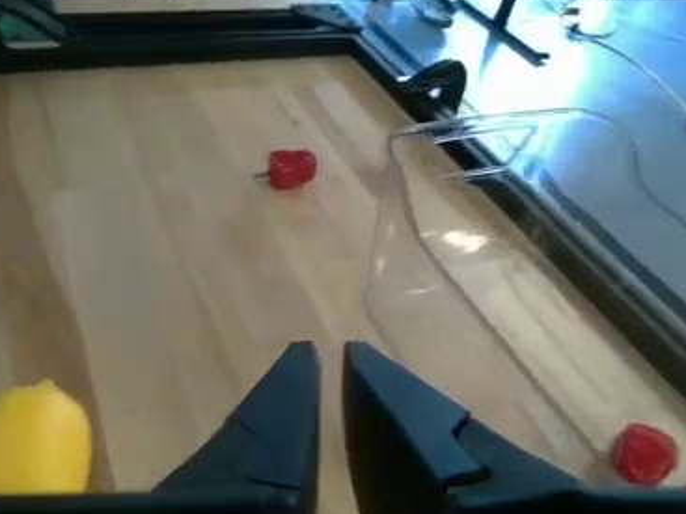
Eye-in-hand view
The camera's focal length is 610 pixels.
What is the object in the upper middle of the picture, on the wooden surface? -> A small red pepper
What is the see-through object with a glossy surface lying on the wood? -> A clear plastic container
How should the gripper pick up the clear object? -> Gently by its rim, without squeezing hard
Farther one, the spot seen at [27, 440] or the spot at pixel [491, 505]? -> The spot seen at [27, 440]
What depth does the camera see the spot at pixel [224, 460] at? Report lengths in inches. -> 2.5 in
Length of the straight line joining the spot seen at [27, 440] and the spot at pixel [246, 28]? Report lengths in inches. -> 19.5 in
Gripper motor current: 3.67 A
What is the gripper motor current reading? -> 3.67 A
